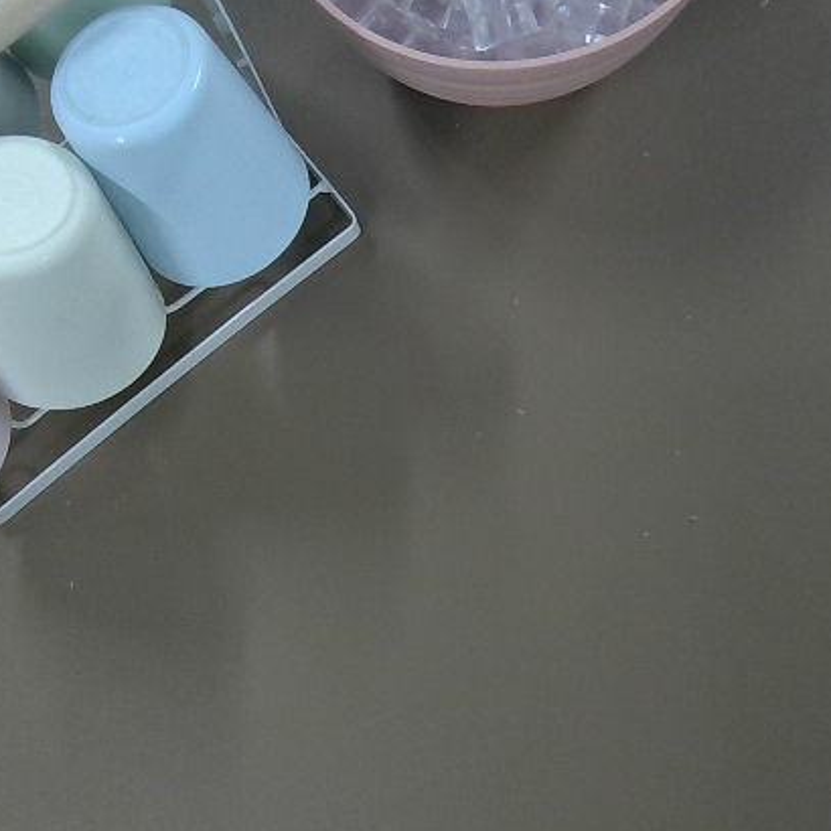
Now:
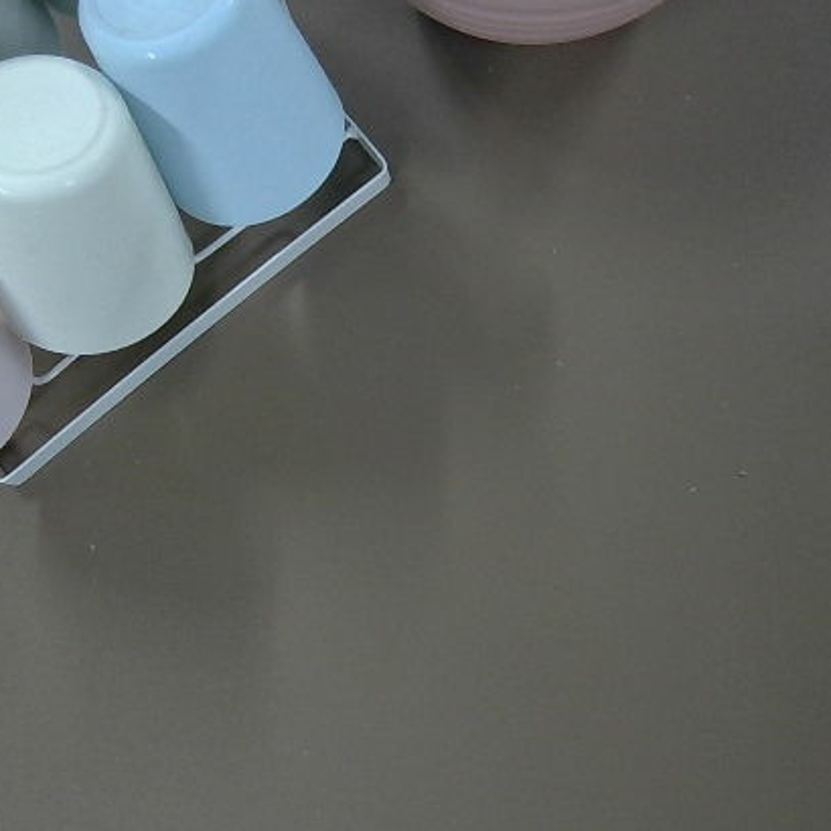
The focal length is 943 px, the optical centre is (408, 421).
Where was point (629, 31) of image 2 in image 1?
[590, 88]
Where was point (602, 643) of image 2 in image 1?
[557, 681]
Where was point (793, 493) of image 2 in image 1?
[741, 538]
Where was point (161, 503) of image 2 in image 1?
[137, 542]
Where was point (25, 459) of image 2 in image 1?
[7, 499]
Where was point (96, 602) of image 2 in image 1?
[75, 637]
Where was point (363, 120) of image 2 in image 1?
[333, 173]
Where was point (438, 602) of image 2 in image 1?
[401, 640]
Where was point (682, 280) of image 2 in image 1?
[637, 331]
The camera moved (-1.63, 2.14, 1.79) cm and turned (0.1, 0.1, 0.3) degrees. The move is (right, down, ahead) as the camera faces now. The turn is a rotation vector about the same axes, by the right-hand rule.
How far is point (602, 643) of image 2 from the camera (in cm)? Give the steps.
Match in image 1: (557, 681)
Lens distortion: small
With the camera's turn undone = (557, 681) rotated by (-0.1, -0.1, -0.3) degrees = (557, 682)
Parallax in x = 557 - 602 = -45 px
Pixels from centre = 557 - 408 = 149 px
Depth = (focal length * move right - pixels from centre * move ahead) / parallax = (943 * (-1.63) - 149 * 1.79) / (-45) = (-1537.09 - 266.71) / (-45) = -1803.8 / (-45) = 40.1 cm
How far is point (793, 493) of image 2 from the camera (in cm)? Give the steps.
Match in image 1: (741, 538)
Lens distortion: small
With the camera's turn undone = (741, 538) rotated by (-0.1, -0.1, -0.3) degrees = (740, 538)
Parallax in x = 740 - 793 = -53 px
Pixels from centre = 740 - 408 = 332 px
Depth = (focal length * move right - pixels from centre * move ahead) / parallax = (943 * (-1.63) - 332 * 1.79) / (-53) = (-1537.09 - 594.28) / (-53) = -2131.37 / (-53) = 40.2 cm
